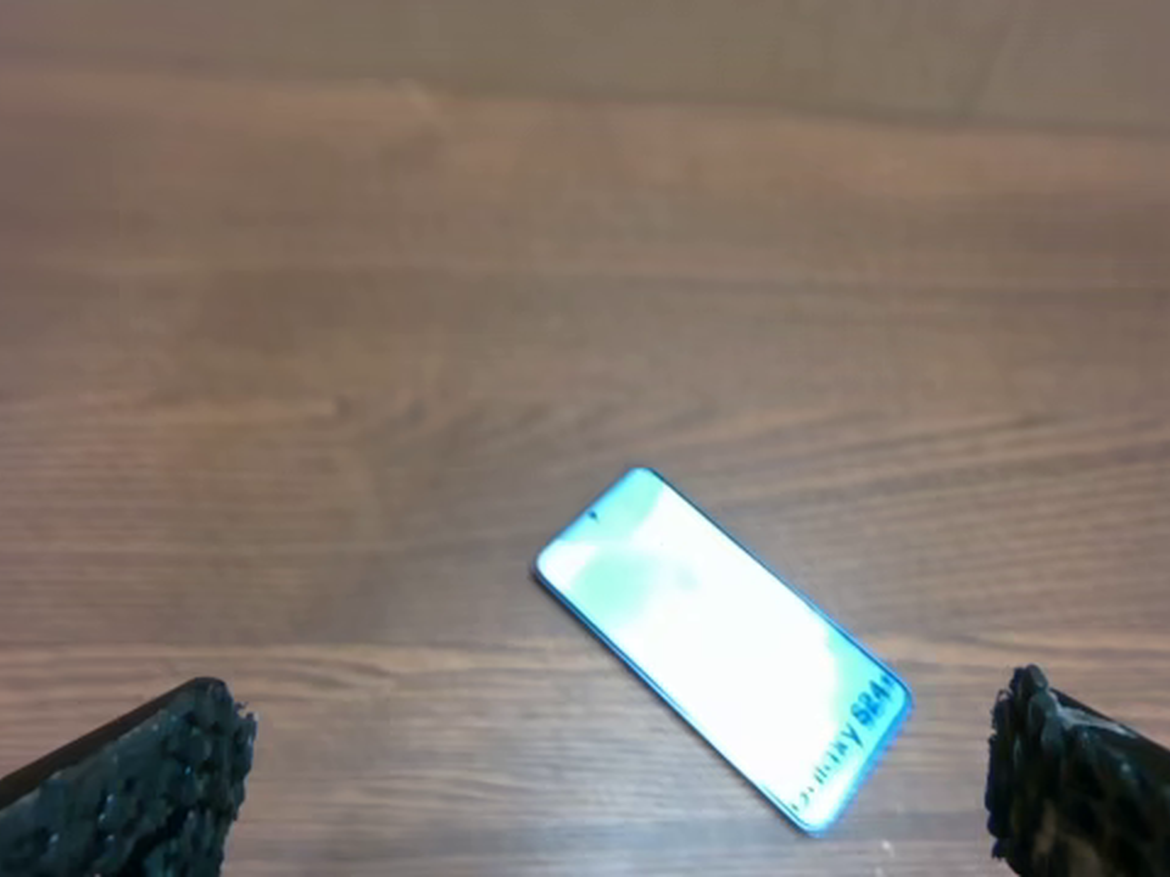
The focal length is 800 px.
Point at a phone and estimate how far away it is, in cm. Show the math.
Location: (766, 678)
Edges: (589, 508), (870, 772)
Size in pixels = √((870 − 589)² + (772 − 508)²) = 386 px
Physical size ≈ 15.9 cm
Depth = focal length × physical size ÷ size in pixels = 800 × 15.9 ÷ 386 = 33.0 cm
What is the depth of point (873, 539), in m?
0.378
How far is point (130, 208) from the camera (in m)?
0.438
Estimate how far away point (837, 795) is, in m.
0.308
